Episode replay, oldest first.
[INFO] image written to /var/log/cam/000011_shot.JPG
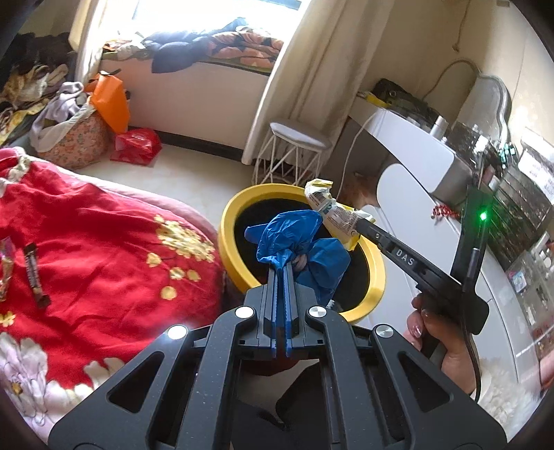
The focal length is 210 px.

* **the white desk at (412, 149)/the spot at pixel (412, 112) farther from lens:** spot at pixel (412, 112)
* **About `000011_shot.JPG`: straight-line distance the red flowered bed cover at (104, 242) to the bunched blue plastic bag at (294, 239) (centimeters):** 24.2
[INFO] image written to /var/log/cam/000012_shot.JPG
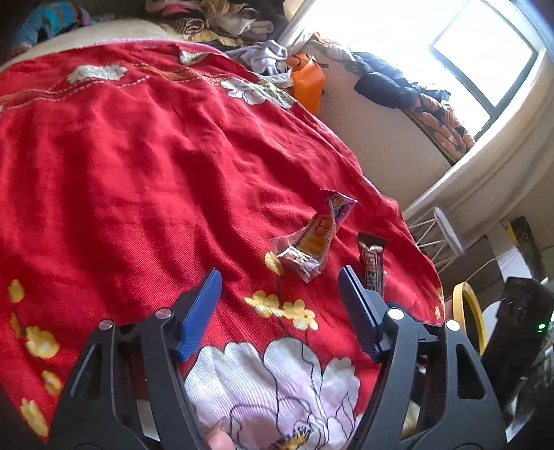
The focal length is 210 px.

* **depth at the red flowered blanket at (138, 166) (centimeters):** 11.6
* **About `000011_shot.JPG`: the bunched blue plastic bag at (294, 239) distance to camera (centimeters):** 12.7
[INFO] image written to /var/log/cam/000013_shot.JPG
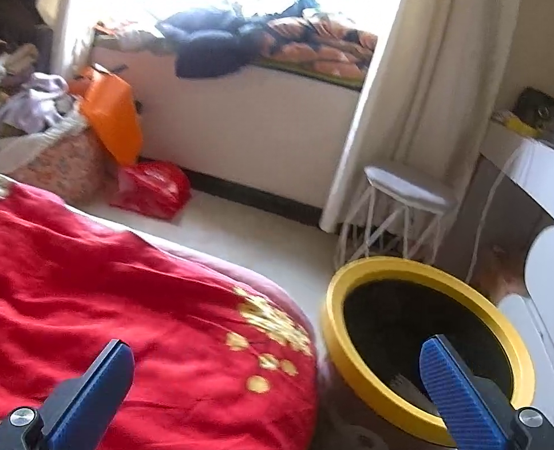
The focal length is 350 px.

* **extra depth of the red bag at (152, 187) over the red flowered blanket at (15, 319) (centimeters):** 117.4
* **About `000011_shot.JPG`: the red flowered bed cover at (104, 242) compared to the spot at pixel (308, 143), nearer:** red flowered bed cover at (104, 242)
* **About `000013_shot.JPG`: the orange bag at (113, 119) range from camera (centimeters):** 131.0
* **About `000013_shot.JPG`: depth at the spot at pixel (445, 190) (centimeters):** 115.0
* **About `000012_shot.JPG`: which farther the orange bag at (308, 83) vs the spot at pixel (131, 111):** orange bag at (308, 83)
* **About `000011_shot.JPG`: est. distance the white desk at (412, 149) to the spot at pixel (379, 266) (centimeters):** 48.4
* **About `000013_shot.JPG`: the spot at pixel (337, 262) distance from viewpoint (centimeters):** 135.8
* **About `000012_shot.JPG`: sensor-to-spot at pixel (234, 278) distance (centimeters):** 11.8
